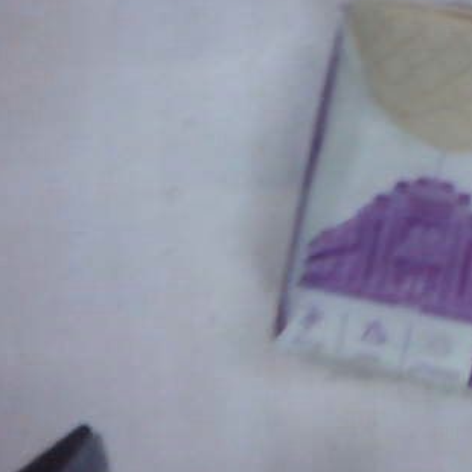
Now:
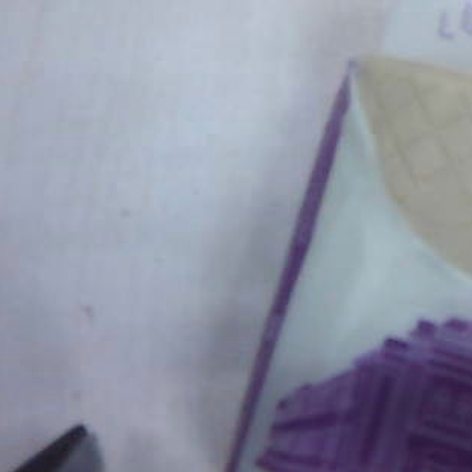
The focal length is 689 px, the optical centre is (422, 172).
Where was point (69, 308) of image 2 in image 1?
[161, 192]
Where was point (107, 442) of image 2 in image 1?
[196, 280]
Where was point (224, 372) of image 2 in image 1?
[270, 230]
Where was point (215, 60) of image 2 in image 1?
[243, 7]
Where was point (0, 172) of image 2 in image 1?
[104, 101]
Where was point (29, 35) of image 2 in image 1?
[112, 1]
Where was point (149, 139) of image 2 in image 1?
[203, 69]
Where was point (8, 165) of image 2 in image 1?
[108, 95]
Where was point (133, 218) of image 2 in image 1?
[197, 127]
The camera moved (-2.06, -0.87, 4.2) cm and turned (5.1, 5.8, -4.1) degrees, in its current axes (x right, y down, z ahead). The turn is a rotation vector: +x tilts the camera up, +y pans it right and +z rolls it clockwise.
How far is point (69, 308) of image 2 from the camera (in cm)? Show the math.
In image 1: (161, 192)
Lens distortion: small
Corrected for the turn = (161, 192) rotated by (-5.1, -5.8, 4.1) degrees = (73, 234)
Shift in y = 234 − 308 = -74 px
Pixels from centre = 234 − 172 = 62 px
Depth = (focal length × move down − pixels from centre × move ahead) / shift = (689 × (-0.87) − 62 × 4.2) / (-74) = (-599.43 − 260.4) / (-74) = -859.83 / (-74) = 11.6 cm
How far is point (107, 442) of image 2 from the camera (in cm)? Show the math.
In image 1: (196, 280)
Lens distortion: small
Corrected for the turn = (196, 280) rotated by (-5.1, -5.8, 4.1) degrees = (101, 330)
Shift in y = 330 − 442 = -112 px
Pixels from centre = 330 − 172 = 158 px
Depth = (focal length × move down − pixels from centre × move ahead) / shift = (689 × (-0.87) − 158 × 4.2) / (-112) = (-599.43 − 663.6) / (-112) = -1263.03 / (-112) = 11.3 cm
